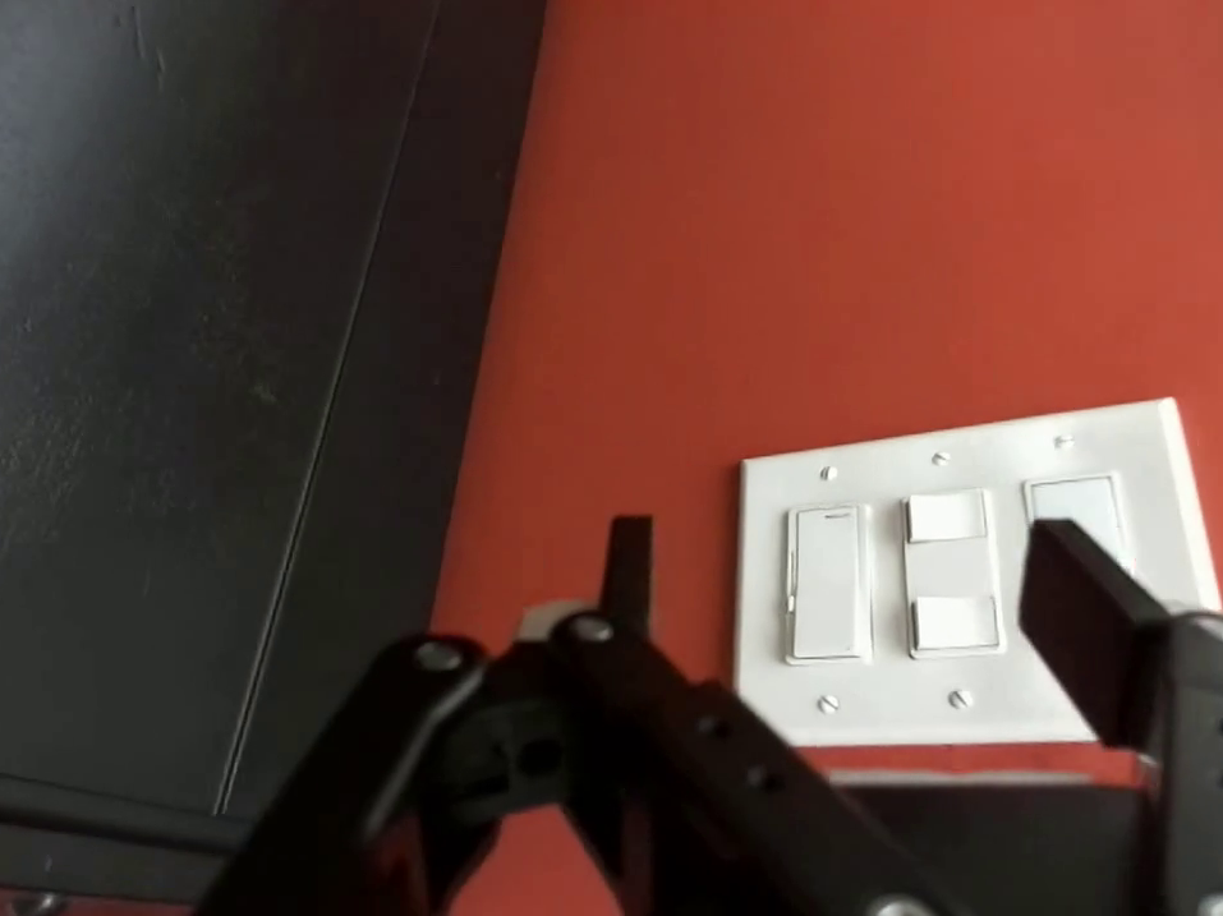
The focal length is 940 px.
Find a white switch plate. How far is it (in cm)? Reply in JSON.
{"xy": [888, 691], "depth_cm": 33.1}
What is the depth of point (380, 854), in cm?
8.4
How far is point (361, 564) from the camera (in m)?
0.363
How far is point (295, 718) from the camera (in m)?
0.321
